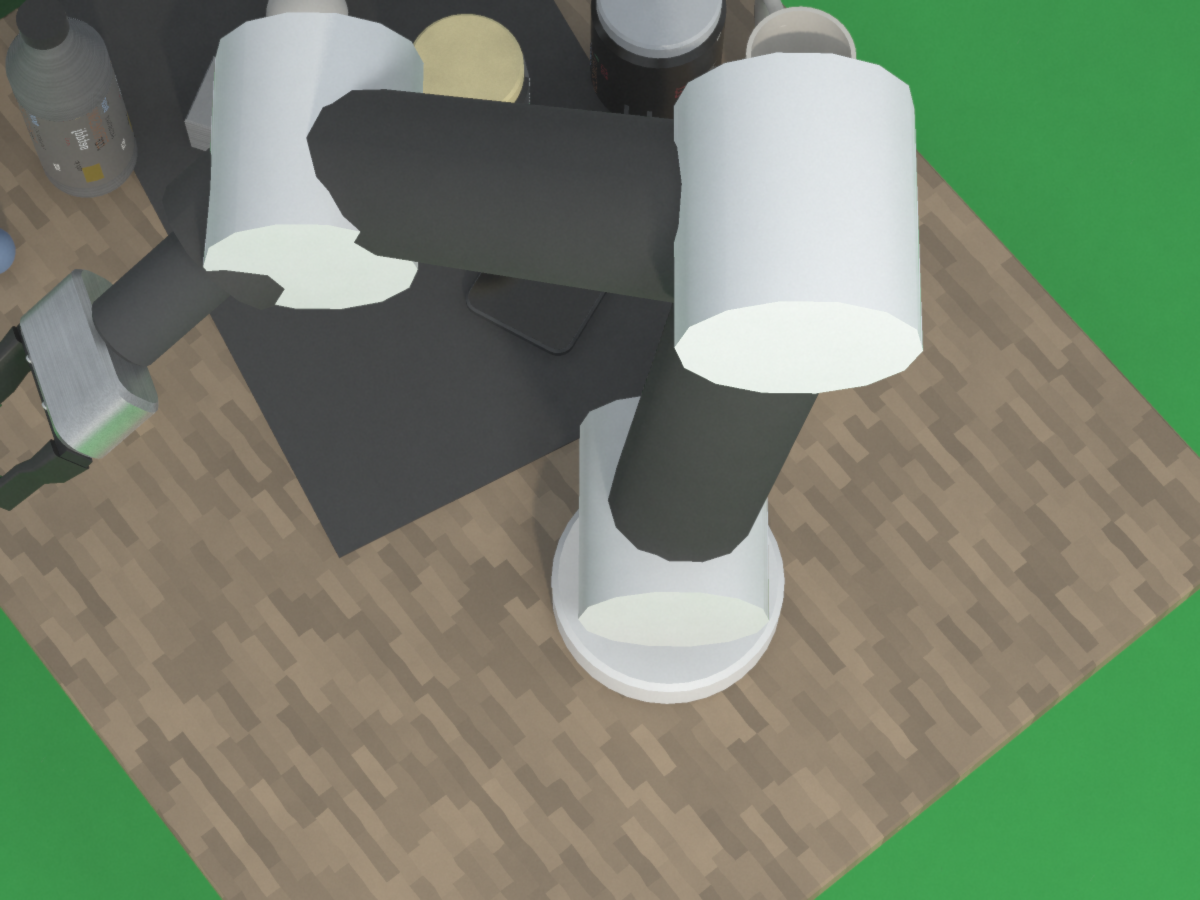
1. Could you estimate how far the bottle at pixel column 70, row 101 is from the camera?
1.80 metres
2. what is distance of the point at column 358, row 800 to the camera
1.79 metres
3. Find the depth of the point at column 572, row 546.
1.81 metres
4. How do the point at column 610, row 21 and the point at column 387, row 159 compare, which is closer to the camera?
the point at column 387, row 159
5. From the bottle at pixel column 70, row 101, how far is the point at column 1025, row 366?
0.63 metres
